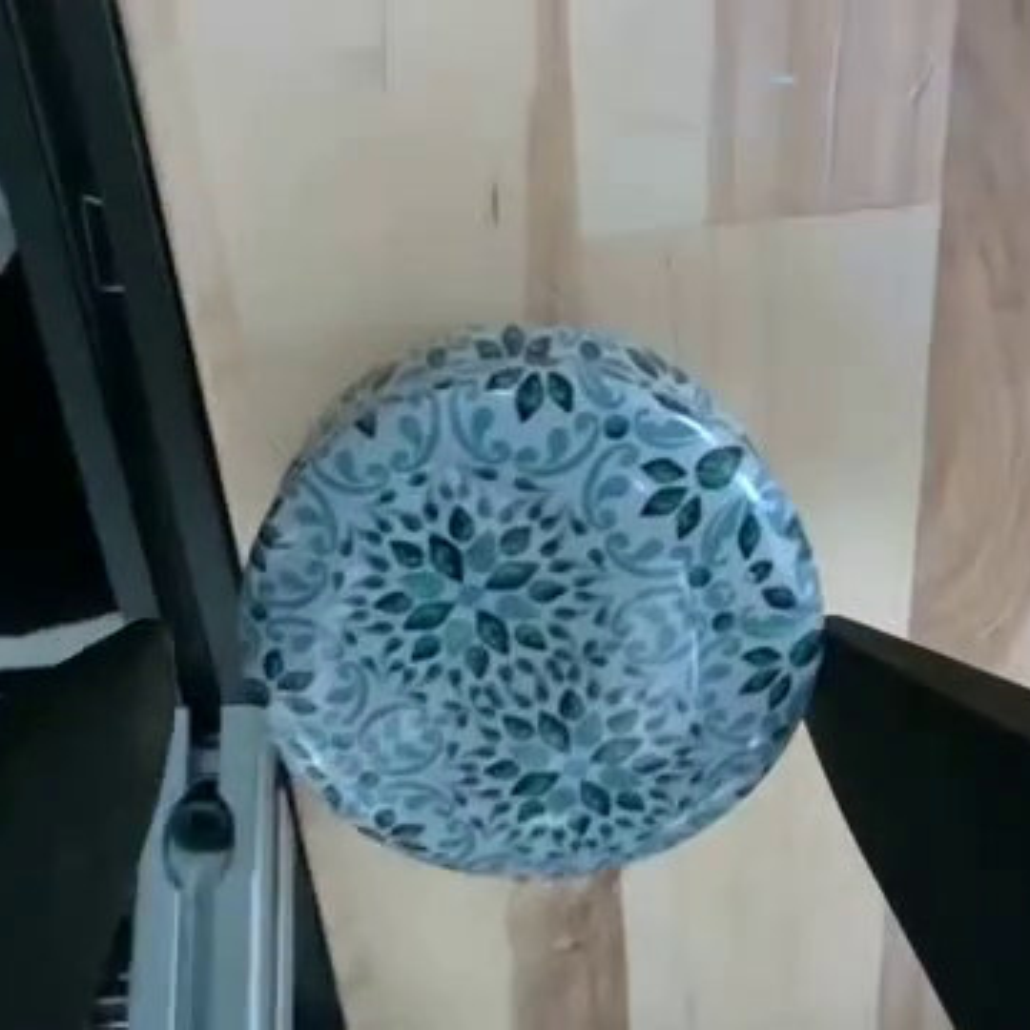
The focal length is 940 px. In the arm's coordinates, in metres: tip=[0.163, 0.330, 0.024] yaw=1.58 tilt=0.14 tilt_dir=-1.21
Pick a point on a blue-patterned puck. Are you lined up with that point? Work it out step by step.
Blue-patterned puck: at (533, 596)
Going straight down, the gripper lands at: (514, 674)
Error right in the picture ≈ 0.001 m
Error up in the picture ≈ 0.011 m
Picture right, in the arm's axes = (cos(yaw), sin(yaw)) = (cos(1.58), sin(1.58)) = (-0.009, 1.000)
Picture up, in the arm's axes = (-sin(yaw), cos(yaw)) = (-1.000, -0.009)
Move = error right × picture right + error up × picture up = 0.001 × (-0.009, 1.000) + 0.011 × (-1.000, -0.009) = (-0.011, 0.001) m
New position = tip + move = (0.163, 0.330) + (-0.011, 0.001) = (0.152, 0.331) m
Distance to move = √((-0.011)² + 0.001²) = 0.011 m
Lined up (within 0.02 m)? 0.011 < 0.02, so yes
